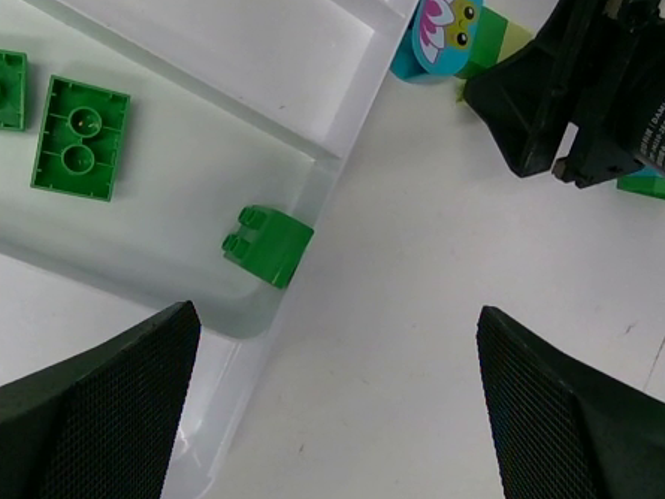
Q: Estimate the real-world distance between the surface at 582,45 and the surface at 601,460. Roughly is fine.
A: 20 cm
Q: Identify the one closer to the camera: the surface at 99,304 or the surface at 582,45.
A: the surface at 582,45
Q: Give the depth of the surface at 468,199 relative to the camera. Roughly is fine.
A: 37 cm
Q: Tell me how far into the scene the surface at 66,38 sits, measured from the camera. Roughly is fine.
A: 27 cm
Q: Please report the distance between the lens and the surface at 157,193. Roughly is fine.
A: 29 cm
